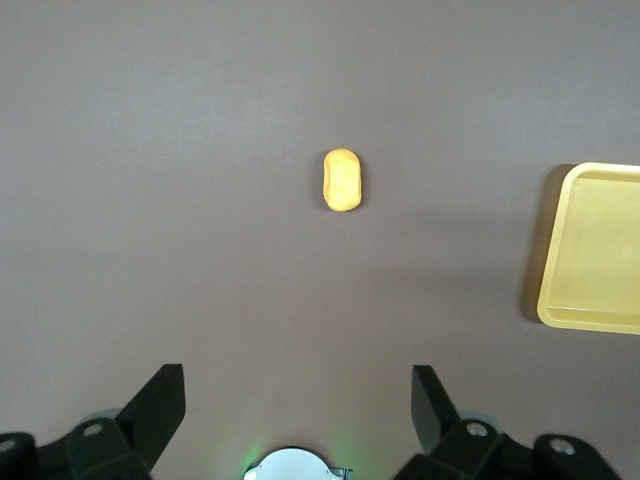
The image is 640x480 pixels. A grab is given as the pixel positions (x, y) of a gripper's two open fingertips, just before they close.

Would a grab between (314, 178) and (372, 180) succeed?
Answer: Yes

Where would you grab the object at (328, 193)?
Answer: [[319, 179], [367, 179]]

